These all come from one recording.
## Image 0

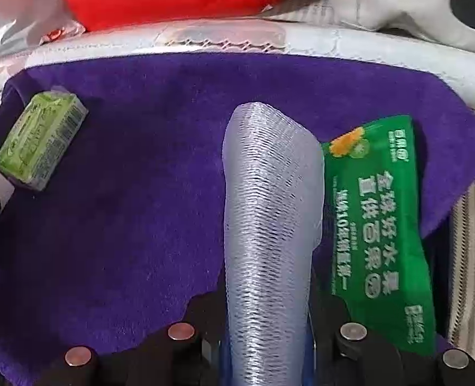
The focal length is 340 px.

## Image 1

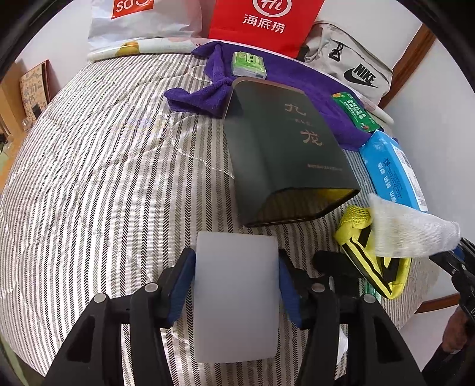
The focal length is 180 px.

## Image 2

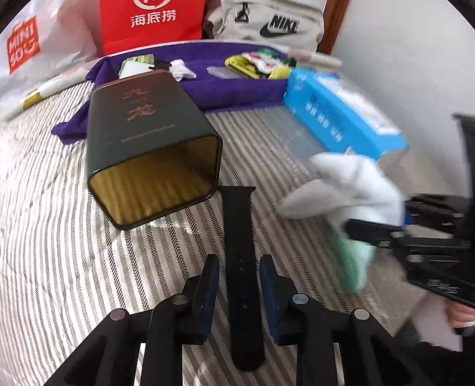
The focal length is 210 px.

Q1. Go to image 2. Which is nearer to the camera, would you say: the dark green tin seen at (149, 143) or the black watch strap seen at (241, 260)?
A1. dark green tin

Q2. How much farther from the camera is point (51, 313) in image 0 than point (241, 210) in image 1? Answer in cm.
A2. 3.0

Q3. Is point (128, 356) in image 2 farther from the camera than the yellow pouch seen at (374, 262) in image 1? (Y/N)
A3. N

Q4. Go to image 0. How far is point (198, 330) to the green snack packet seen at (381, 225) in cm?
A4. 9.5

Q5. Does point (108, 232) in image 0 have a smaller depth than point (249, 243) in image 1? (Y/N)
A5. N

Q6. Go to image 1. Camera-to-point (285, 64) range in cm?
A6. 27.7

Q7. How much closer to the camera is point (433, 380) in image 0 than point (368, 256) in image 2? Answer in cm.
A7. 7.1

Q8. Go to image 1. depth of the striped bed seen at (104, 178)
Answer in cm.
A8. 13.0

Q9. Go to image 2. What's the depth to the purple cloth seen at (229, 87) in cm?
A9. 21.1

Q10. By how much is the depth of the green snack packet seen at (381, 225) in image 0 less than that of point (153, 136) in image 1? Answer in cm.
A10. 2.2

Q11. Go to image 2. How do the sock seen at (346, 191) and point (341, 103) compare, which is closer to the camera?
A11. sock seen at (346, 191)

